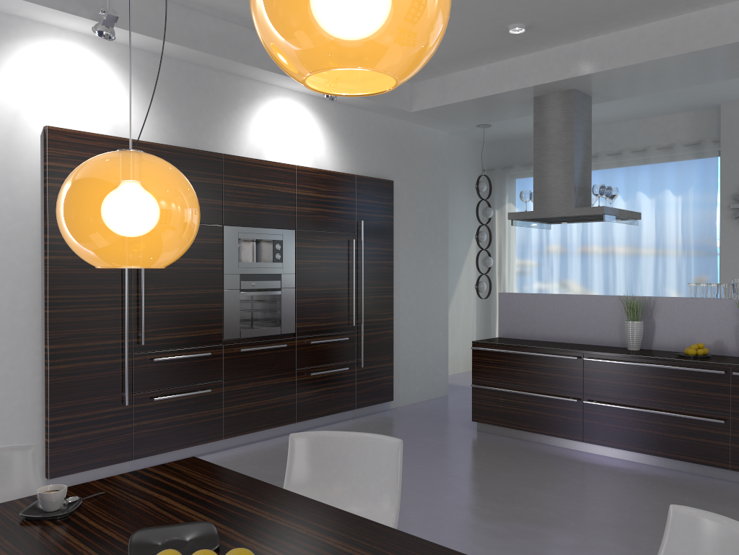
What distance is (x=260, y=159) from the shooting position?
18.8 ft

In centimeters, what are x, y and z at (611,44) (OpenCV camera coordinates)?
(202, -194, 534)

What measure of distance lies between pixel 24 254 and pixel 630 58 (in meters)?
4.83

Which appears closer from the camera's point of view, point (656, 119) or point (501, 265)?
point (656, 119)

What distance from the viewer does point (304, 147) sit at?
6100 millimetres

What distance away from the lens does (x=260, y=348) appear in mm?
5597

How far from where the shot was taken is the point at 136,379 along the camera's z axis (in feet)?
15.8

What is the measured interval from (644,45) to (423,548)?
4787 millimetres

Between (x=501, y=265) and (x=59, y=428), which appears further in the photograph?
(x=501, y=265)

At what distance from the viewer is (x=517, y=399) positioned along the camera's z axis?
5.74 m

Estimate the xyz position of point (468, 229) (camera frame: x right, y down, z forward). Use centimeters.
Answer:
(149, -72, 966)

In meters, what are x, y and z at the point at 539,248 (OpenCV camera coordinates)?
(2.47, -0.42, 9.29)

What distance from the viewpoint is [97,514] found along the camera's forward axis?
1.94m

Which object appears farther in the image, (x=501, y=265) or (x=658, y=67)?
(x=501, y=265)

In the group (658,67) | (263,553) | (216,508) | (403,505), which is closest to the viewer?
(263,553)

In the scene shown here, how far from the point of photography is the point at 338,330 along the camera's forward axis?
20.9ft

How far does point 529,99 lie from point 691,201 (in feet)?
10.0

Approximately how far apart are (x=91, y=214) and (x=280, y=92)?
182 inches

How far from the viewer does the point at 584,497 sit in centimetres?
429

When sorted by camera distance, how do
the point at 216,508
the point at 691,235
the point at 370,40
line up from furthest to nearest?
1. the point at 691,235
2. the point at 216,508
3. the point at 370,40

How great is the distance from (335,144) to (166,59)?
189 cm

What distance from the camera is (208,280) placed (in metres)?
5.26

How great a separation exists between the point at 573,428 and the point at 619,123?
4.91 m
